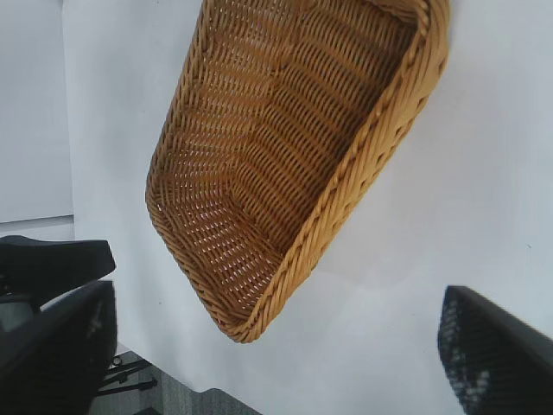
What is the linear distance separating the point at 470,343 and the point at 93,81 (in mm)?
650

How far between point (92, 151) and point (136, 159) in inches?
5.01

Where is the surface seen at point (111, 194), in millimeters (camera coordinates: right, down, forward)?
(-251, -6, 628)

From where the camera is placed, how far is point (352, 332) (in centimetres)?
35.4

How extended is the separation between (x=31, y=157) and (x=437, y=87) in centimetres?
65.7

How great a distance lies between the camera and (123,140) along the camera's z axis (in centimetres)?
58.8

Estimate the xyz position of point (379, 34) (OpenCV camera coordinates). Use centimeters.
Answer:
(6.8, -11.9, 31.7)

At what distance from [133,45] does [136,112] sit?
8.3 cm

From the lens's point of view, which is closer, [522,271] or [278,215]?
[522,271]

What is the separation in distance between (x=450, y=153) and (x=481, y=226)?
5.0 centimetres

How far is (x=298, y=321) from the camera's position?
1.297ft

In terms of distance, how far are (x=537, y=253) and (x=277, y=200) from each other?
0.693 ft

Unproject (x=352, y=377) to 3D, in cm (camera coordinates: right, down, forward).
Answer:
(5.5, 14.5, 36.0)

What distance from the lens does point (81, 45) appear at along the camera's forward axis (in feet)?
2.139

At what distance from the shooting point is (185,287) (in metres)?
0.520

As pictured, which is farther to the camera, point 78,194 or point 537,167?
point 78,194

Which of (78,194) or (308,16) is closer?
(308,16)

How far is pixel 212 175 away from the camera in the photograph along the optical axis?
1.409 ft

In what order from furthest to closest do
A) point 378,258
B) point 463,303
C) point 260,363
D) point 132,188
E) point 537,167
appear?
point 132,188 > point 260,363 > point 378,258 > point 537,167 > point 463,303

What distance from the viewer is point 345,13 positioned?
1.102 feet

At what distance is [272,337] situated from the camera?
16.62 inches

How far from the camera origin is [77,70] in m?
0.666

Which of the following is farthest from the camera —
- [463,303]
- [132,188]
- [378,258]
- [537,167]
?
[132,188]
